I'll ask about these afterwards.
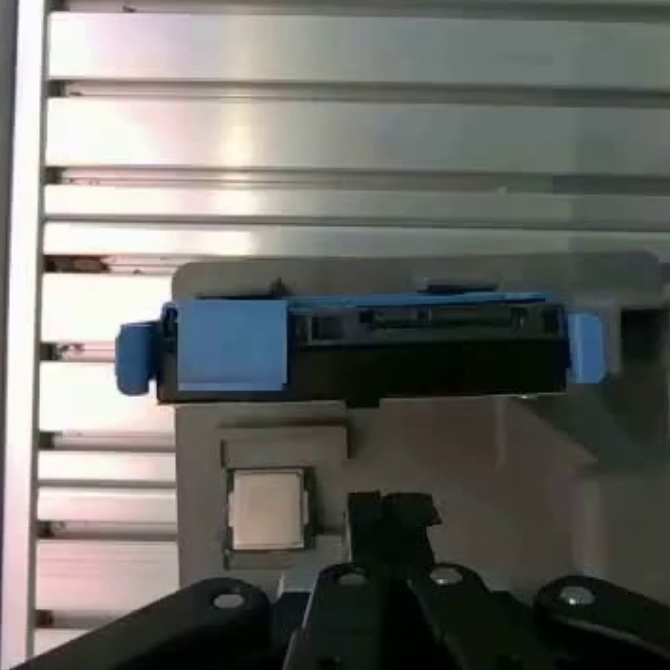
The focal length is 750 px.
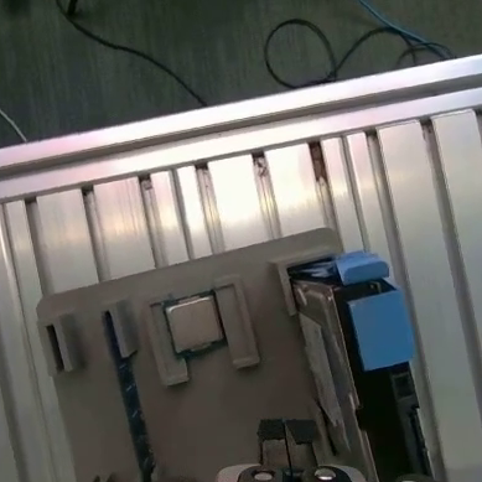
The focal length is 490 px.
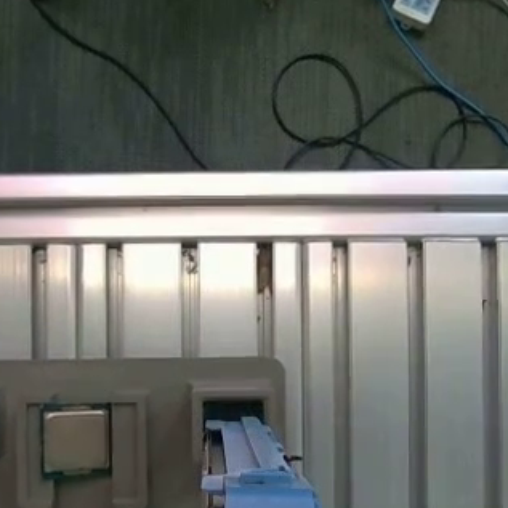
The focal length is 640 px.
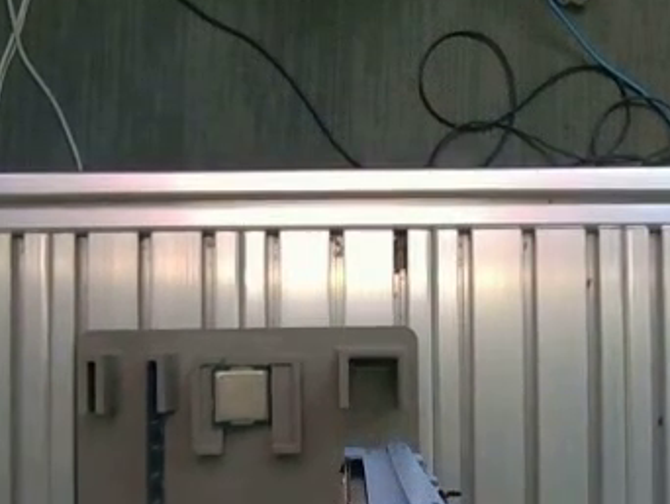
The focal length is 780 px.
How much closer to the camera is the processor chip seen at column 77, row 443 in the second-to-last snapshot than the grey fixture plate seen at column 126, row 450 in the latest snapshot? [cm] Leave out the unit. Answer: 15.4
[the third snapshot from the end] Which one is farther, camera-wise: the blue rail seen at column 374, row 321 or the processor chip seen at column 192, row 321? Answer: processor chip
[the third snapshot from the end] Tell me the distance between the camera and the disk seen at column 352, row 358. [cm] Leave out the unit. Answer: 18.2
